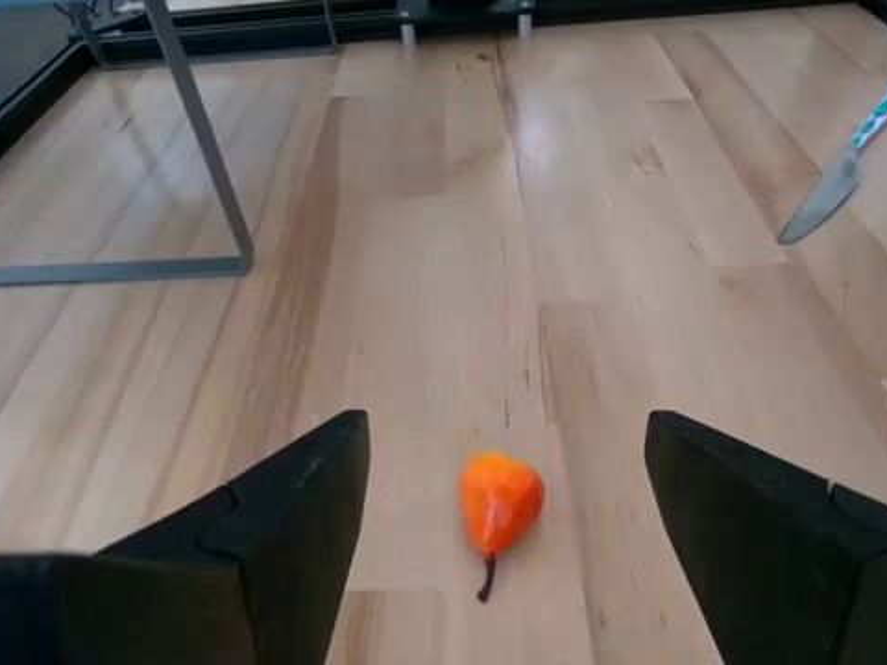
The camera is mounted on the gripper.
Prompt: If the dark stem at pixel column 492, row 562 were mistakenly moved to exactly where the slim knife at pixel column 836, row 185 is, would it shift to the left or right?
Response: right

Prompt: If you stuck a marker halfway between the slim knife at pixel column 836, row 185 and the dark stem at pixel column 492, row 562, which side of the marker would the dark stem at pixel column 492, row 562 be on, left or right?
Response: left

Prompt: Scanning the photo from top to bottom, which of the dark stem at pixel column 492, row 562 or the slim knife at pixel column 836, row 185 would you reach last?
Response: the dark stem

